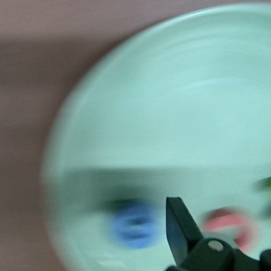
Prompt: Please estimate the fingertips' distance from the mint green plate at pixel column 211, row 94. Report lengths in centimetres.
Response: Something like 9.7 centimetres.

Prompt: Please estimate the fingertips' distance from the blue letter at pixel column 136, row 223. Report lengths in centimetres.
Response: Something like 4.5 centimetres.

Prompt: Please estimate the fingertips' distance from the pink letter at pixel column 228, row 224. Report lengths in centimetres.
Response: Something like 9.5 centimetres.

